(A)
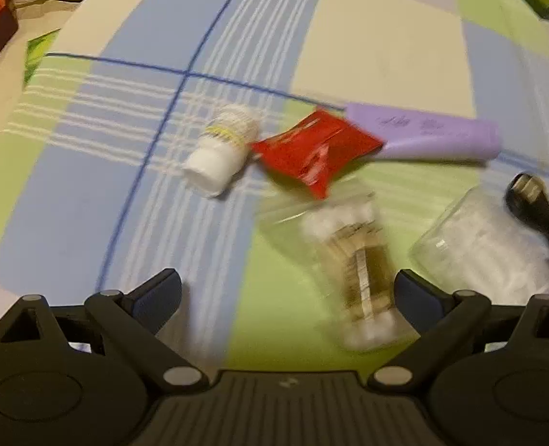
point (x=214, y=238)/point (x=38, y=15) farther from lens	point (x=38, y=15)
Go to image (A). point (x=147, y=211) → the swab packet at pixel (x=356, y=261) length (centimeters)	11
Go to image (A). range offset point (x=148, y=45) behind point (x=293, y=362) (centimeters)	6
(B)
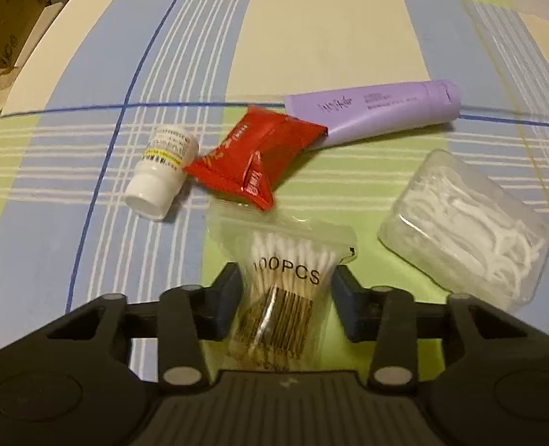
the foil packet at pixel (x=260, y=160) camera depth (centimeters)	17
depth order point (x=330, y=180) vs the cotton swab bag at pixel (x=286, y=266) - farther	point (x=330, y=180)
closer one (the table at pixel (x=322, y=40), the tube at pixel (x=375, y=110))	tube
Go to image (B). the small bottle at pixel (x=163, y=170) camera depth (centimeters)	18
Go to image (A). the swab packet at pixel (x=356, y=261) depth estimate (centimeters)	18
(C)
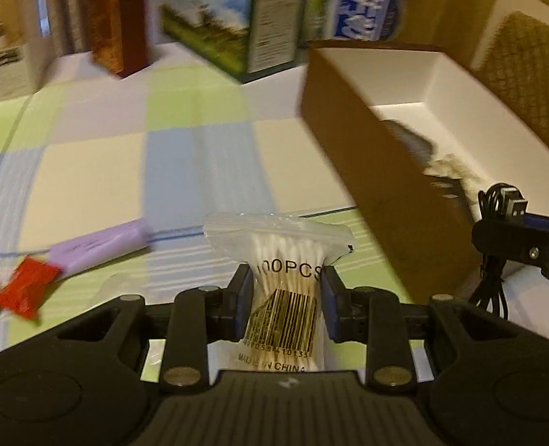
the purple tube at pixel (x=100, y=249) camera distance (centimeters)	32
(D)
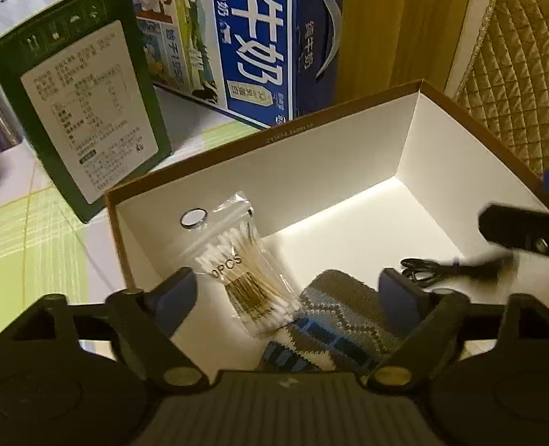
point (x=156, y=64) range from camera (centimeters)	41
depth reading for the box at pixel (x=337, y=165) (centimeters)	28
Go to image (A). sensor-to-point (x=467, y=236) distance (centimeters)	18
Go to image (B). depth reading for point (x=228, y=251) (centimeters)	17
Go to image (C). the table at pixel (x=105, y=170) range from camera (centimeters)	40
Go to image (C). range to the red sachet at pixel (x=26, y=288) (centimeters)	27
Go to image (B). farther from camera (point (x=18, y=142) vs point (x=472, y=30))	point (x=472, y=30)
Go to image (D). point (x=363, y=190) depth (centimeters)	33
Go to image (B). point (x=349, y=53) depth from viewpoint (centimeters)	24
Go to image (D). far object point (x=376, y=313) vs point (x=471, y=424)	point (x=376, y=313)
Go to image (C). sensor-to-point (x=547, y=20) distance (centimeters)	61
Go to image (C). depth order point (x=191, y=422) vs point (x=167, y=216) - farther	point (x=167, y=216)
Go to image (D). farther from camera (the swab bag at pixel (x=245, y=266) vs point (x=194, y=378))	swab bag at pixel (x=245, y=266)
